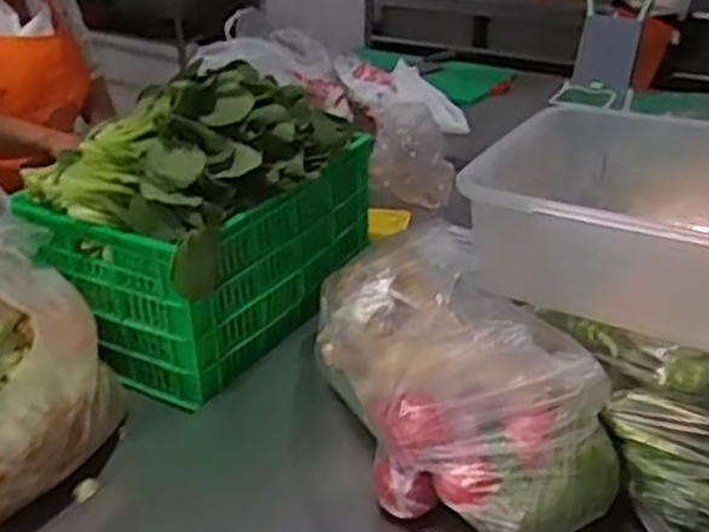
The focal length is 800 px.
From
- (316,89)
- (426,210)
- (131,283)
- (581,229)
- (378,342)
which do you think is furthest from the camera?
(316,89)

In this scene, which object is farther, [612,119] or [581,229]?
[612,119]

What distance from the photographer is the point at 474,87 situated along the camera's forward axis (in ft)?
7.540

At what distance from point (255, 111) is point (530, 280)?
481 mm

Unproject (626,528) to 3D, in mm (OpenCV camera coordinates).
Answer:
(290, 280, 852)

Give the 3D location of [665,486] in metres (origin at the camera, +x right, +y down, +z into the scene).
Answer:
(0.305, 0.215, 0.783)

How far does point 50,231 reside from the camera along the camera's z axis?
1091 millimetres

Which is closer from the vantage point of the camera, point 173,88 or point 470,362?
point 470,362

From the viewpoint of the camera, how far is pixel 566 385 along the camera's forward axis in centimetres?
76.2

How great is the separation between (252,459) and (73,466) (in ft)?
0.700

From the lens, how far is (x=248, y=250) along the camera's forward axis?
1.080 metres

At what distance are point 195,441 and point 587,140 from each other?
0.627 metres

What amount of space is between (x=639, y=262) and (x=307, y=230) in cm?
56.0

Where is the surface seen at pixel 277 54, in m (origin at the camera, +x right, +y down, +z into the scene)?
(-0.210, -0.579, 2.198)

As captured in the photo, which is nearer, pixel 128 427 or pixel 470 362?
pixel 470 362

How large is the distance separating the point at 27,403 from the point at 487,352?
0.509 m

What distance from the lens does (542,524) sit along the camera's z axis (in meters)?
0.782

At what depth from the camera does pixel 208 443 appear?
1023 mm

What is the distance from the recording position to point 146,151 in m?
1.063

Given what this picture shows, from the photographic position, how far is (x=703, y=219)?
3.039ft

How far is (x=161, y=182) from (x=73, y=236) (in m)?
0.148

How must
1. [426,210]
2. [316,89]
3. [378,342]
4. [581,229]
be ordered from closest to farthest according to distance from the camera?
[581,229]
[378,342]
[426,210]
[316,89]

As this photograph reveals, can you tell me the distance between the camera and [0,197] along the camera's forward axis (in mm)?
1083
